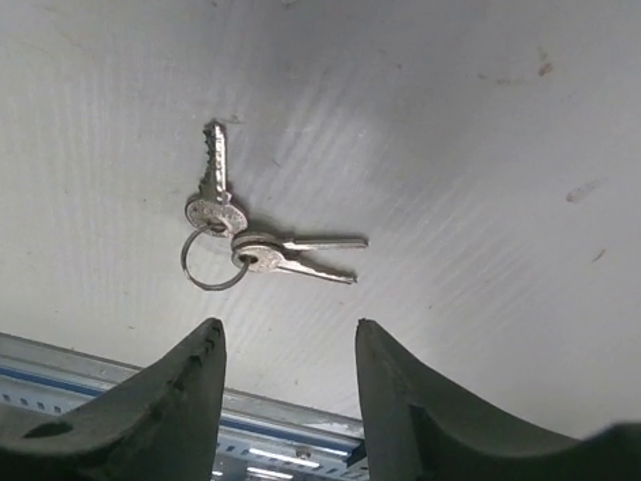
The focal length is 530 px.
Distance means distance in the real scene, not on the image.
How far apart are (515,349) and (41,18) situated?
19.9 cm

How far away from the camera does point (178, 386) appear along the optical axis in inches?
3.54

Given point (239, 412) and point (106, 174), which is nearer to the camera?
point (106, 174)

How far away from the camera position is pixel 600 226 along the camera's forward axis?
15.7 cm

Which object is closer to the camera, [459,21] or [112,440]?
[112,440]

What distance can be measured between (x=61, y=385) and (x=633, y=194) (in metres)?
0.305

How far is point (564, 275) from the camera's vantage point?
176 millimetres

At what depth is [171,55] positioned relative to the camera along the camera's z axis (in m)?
0.123

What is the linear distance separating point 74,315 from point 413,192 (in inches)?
6.45

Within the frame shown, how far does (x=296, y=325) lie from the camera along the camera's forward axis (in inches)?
8.58

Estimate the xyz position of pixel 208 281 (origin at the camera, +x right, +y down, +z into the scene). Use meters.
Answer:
(-0.042, 0.016, 0.198)

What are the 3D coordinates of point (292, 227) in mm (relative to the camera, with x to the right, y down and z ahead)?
(-9, -4, 169)

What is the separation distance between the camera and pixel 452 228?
0.534ft

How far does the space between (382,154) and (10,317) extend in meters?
0.195

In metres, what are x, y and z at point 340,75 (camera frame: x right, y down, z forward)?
(0.004, -0.038, 0.124)

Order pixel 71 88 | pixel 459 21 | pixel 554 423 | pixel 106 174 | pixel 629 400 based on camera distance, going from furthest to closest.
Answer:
pixel 554 423
pixel 629 400
pixel 106 174
pixel 71 88
pixel 459 21

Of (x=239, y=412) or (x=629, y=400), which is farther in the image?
(x=239, y=412)

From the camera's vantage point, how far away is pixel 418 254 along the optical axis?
6.84 inches

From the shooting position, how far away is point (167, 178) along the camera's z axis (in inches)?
6.12

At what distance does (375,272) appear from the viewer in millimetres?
183

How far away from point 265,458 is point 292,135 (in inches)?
12.12

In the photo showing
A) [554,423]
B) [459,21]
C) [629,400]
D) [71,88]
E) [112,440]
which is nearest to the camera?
[112,440]

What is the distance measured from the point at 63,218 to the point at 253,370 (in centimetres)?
12.2
